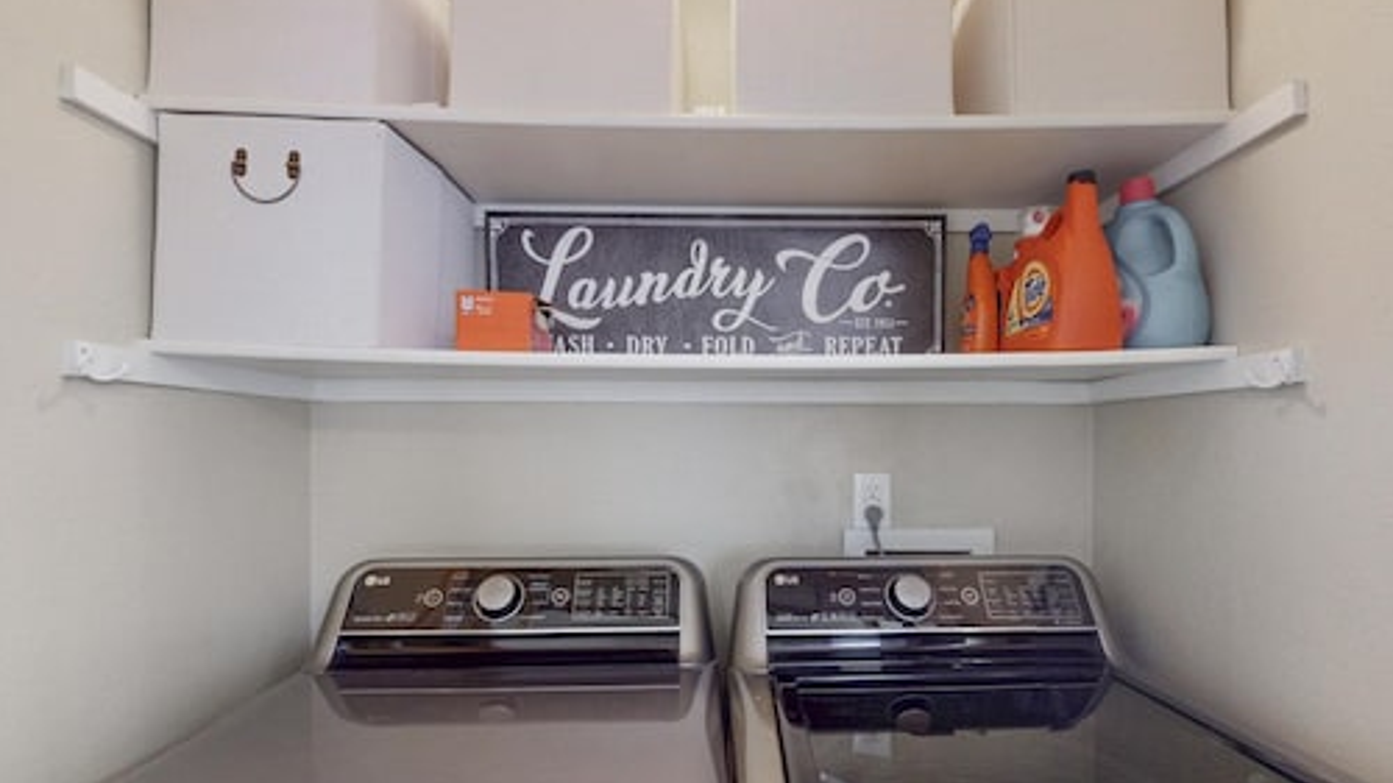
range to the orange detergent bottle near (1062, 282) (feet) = 5
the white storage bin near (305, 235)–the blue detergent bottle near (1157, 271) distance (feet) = 4
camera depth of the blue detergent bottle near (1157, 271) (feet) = 5
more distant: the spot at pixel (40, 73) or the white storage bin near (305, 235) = white storage bin near (305, 235)
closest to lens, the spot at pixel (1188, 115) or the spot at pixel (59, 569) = spot at pixel (59, 569)
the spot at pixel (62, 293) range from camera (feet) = 4
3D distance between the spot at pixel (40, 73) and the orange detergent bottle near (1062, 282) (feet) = 4
